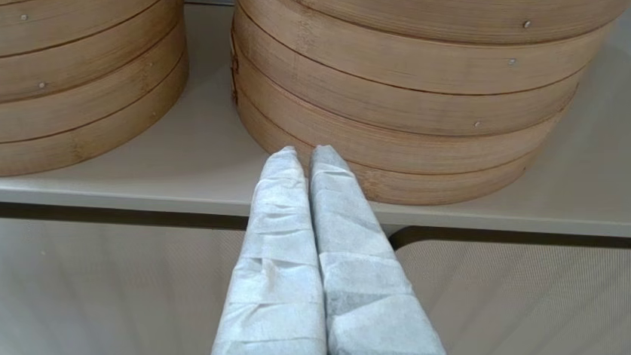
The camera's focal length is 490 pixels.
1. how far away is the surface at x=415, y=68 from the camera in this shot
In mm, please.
255 mm.
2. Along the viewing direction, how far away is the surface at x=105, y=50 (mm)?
304 mm.
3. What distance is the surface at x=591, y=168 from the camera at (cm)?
37.4 cm.
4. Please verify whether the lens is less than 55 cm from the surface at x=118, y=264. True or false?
True.
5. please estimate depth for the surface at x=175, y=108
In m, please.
0.390 m.
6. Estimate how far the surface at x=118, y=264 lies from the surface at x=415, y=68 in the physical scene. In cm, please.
26.8 cm.
